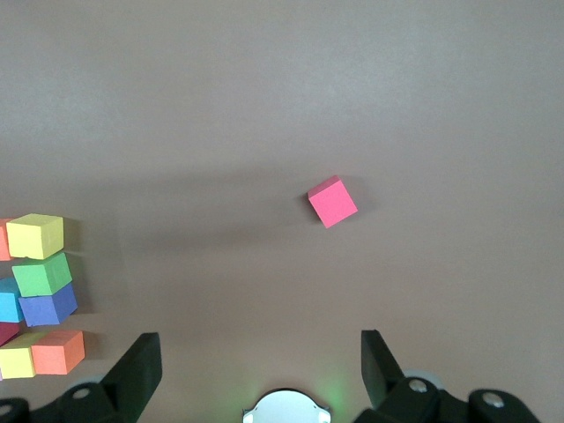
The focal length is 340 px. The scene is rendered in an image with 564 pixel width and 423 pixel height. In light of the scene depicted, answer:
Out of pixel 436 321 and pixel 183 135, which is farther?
pixel 436 321

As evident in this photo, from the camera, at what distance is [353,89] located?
22.04 inches

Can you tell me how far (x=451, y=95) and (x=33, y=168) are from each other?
0.738 meters

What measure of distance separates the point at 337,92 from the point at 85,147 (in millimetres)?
449

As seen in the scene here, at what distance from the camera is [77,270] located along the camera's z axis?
2.168 feet

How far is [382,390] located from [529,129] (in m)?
0.621

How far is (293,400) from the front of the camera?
69.9 cm

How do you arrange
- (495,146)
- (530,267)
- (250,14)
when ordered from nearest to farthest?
(250,14) < (495,146) < (530,267)

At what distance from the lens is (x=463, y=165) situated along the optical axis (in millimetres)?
586

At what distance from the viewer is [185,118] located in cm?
58.1

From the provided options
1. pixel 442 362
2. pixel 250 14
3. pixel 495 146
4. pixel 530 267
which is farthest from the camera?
pixel 442 362

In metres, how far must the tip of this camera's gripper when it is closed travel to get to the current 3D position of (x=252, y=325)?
0.546

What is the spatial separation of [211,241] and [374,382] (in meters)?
0.538

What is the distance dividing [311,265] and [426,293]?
8.99 inches

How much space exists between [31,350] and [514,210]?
926 mm

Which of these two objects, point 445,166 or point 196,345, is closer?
point 445,166

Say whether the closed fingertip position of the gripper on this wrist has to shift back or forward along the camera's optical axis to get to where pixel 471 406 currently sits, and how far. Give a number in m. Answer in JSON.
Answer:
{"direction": "back", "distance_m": 0.067}

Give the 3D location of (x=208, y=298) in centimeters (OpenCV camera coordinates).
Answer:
(-14.9, 16.8, 66.8)

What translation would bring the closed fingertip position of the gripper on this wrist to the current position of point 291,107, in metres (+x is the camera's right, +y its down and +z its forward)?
(0.023, -0.236, 0.407)

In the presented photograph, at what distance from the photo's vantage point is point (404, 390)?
10.2 centimetres

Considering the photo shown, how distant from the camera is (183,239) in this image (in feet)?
2.092

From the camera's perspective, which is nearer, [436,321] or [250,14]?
[250,14]

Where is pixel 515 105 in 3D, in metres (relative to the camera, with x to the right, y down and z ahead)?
(0.381, -0.178, 0.557)

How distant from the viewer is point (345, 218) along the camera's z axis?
619 millimetres

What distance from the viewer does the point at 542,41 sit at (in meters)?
0.531

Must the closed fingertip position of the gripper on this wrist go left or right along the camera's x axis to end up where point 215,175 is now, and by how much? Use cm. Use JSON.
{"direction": "left", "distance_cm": 11.1}

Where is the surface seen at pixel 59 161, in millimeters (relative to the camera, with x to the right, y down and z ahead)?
(-403, -92, 606)
